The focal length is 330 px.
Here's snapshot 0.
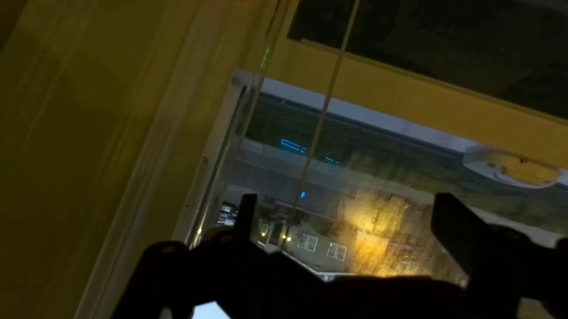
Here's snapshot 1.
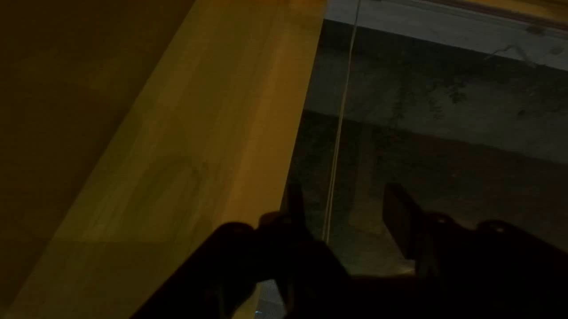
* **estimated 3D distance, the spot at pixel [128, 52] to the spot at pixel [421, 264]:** 367 mm.
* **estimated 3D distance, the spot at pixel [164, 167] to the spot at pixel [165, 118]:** 49 mm.
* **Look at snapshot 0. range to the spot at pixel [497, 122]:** 277 mm.
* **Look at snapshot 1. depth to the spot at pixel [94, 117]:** 313 mm.
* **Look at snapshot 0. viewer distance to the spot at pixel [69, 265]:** 192 mm.
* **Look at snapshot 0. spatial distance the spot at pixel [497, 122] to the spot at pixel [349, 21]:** 152 mm.
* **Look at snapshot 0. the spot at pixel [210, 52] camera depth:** 240 mm.
